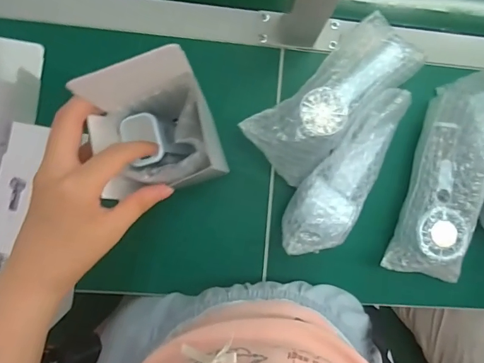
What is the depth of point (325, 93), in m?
0.434
